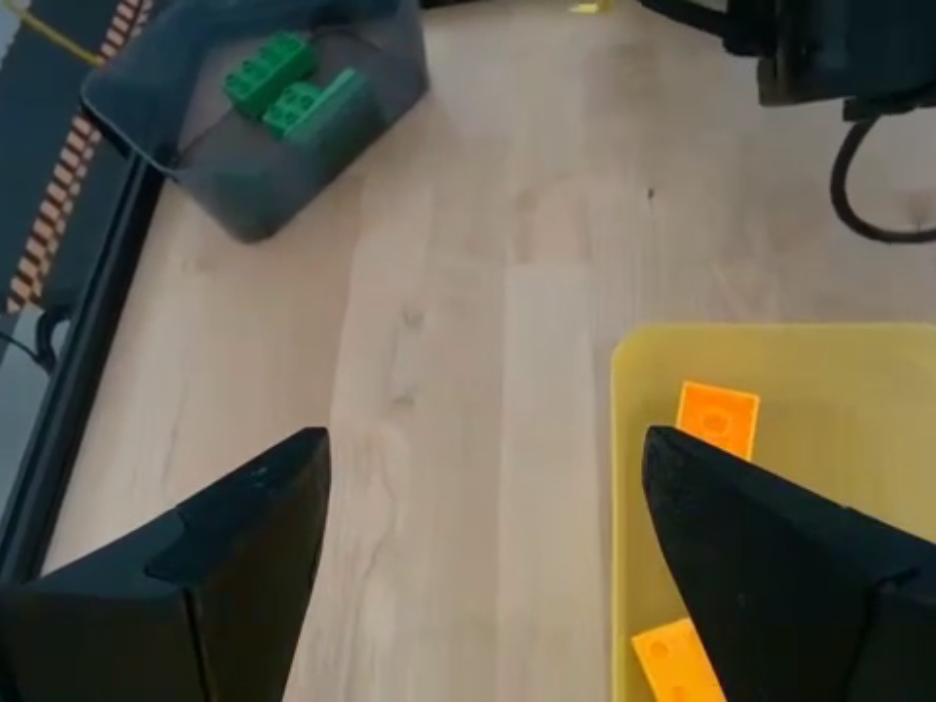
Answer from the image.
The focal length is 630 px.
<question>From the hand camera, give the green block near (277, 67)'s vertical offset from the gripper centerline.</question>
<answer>3.8in up.</answer>
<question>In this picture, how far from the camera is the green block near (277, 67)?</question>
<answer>16.9in.</answer>
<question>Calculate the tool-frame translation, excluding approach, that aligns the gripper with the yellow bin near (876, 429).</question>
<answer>7.2in right, then 2.6in down.</answer>
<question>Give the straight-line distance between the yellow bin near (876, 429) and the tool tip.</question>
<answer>9.7in.</answer>
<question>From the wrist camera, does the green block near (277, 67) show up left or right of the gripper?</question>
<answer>Left.</answer>
